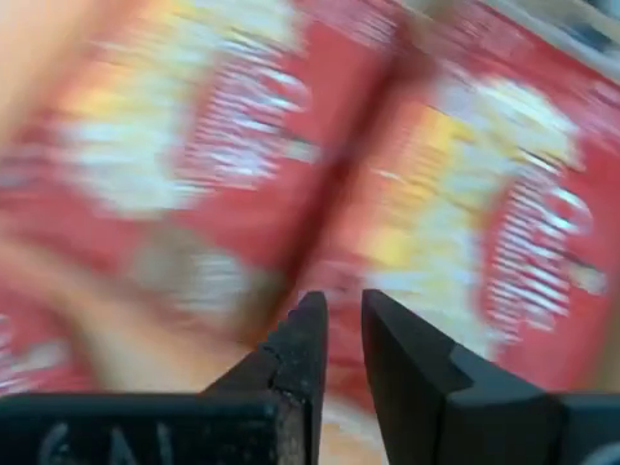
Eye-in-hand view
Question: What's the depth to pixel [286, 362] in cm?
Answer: 6.7 cm

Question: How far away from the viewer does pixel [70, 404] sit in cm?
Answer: 3.4 cm

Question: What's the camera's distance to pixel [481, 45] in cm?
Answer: 15.6 cm

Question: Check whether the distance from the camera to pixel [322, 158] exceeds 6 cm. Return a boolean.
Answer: True

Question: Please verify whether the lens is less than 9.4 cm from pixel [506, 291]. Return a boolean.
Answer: False

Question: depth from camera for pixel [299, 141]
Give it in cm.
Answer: 14.7 cm

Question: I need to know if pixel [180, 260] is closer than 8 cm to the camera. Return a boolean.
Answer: False

